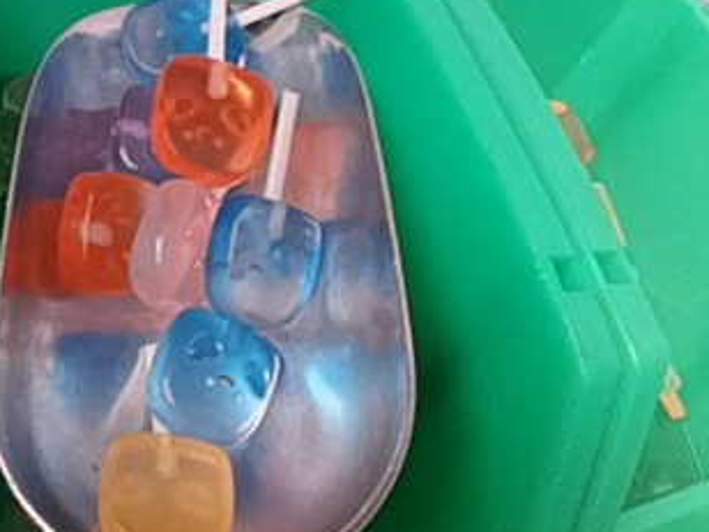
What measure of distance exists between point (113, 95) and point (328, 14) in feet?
0.225

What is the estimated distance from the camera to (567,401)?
0.118 meters

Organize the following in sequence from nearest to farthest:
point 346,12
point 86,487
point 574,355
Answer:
point 86,487, point 574,355, point 346,12

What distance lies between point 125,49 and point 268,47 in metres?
0.027

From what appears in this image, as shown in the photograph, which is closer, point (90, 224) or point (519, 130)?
point (90, 224)

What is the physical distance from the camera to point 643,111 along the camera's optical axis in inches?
9.56

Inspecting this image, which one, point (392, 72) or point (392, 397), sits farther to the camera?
point (392, 72)

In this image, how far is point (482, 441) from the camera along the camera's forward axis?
0.135 m

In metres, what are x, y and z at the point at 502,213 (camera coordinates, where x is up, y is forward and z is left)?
(0.009, 0.130, -0.025)

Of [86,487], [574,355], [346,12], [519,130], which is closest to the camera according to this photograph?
[86,487]

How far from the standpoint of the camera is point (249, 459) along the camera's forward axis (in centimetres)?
10.2

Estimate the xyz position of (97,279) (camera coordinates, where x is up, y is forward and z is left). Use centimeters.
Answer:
(-0.2, 10.8, 3.6)

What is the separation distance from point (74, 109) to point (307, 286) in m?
0.048

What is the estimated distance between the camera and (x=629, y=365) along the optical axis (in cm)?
11.9

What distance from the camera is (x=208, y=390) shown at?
104mm

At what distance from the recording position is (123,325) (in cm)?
10.6

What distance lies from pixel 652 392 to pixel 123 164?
0.305 ft

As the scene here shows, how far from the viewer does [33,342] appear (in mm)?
99

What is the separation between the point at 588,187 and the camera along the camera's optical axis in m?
0.138

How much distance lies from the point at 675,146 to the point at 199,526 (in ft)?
0.646

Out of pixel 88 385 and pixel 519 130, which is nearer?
pixel 88 385

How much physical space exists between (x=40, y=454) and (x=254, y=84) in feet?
0.233

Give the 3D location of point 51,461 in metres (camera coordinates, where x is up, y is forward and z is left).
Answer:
(-0.025, 0.093, 0.038)
